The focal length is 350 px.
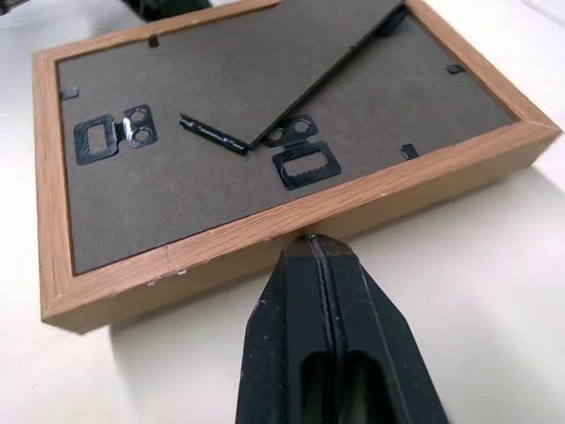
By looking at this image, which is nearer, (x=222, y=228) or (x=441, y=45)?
(x=222, y=228)

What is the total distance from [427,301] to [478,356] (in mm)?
23

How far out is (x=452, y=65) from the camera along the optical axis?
136 millimetres

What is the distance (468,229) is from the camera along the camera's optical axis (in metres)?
0.135

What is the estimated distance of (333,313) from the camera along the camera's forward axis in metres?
0.064

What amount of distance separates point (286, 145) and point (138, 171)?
0.160 feet

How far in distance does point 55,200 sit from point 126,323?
0.047 meters

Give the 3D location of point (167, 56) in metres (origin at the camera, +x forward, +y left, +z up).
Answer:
(0.143, 0.046, 0.065)

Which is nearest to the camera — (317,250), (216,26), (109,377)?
(317,250)

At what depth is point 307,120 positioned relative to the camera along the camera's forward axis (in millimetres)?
122

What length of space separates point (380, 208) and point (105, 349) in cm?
10.3

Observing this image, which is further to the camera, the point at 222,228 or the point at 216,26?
the point at 216,26

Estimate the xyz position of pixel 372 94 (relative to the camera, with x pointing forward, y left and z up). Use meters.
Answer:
(0.129, -0.036, 0.044)

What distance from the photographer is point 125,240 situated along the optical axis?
3.85 inches

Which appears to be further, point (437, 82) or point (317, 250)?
point (437, 82)

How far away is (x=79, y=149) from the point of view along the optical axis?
0.389 ft

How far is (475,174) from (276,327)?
0.303ft

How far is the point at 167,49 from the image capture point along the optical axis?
14.6cm

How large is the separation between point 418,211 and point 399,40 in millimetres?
73

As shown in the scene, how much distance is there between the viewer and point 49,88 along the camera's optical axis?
0.137m

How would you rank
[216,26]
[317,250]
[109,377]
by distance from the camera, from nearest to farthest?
[317,250]
[109,377]
[216,26]

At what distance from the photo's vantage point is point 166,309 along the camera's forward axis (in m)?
0.121

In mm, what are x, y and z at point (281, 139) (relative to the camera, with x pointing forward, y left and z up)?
(118, -1, 25)
